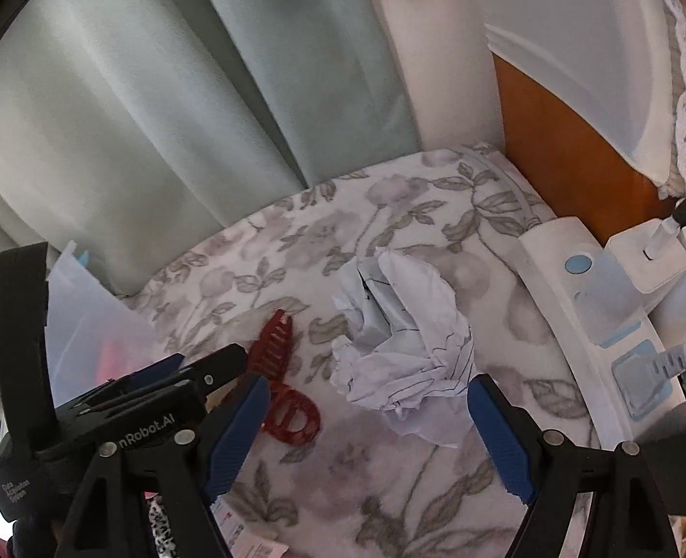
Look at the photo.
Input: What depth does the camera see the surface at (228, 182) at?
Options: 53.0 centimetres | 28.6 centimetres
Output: 28.6 centimetres
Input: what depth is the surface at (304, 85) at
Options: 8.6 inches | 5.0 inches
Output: 8.6 inches
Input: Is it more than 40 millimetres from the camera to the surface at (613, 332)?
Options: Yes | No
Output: Yes
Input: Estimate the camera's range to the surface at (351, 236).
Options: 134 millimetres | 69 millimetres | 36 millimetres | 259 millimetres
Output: 259 millimetres
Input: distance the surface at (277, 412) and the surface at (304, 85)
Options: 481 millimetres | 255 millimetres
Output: 255 millimetres
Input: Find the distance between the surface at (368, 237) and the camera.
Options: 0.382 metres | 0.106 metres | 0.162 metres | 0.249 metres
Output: 0.249 metres
